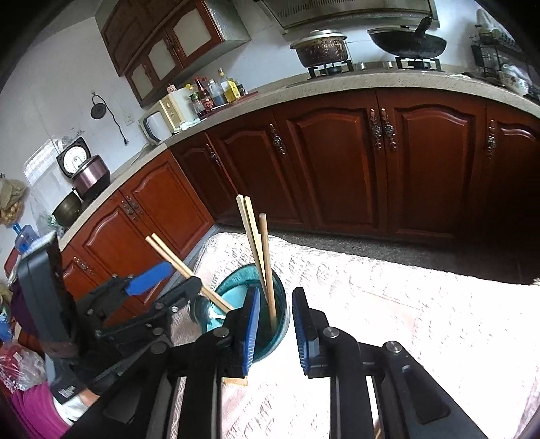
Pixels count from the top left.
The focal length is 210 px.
| depth at the quilted cloth seen at column 422, row 321 | 22 centimetres |
| the spot at pixel column 383, row 214 depth value | 82 centimetres |
| the spot at pixel column 105, row 255 vs the spot at pixel column 283, row 402 nearer camera | The spot at pixel column 283, row 402 |
| the spot at pixel column 370, row 89 depth estimate | 47 centimetres |
| the spot at pixel column 125, row 142 or the spot at pixel column 366, row 365 farther away | The spot at pixel column 125, row 142 |
| the spot at pixel column 125, row 352 depth (from camera) | 9 centimetres |
